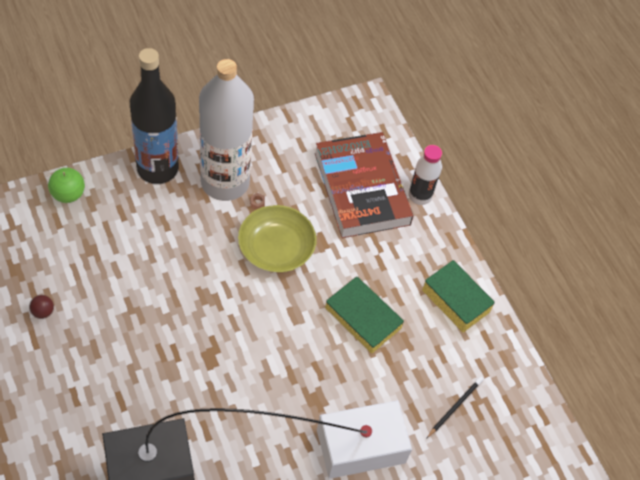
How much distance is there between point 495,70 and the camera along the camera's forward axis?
3354 mm

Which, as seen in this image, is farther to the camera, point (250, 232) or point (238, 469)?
point (250, 232)

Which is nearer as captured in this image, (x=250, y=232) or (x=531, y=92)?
(x=250, y=232)

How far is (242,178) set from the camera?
72.53 inches

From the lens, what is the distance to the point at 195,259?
1.81 m

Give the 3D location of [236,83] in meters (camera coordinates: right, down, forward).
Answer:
(-0.131, -0.246, 1.660)

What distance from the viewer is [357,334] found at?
1.74m

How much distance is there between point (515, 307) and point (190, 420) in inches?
57.33

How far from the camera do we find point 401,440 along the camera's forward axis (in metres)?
1.60

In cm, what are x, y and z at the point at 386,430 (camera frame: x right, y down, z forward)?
(10.1, 29.0, 161.1)

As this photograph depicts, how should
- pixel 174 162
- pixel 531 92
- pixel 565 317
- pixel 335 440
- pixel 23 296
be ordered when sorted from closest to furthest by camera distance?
pixel 335 440
pixel 23 296
pixel 174 162
pixel 565 317
pixel 531 92

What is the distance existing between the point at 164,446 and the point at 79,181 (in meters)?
0.55

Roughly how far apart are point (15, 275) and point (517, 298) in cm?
157.0

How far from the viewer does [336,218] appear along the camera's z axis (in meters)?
1.88

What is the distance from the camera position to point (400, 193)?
6.171ft

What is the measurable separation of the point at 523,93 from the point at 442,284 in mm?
1675

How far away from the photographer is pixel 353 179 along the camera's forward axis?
1888mm
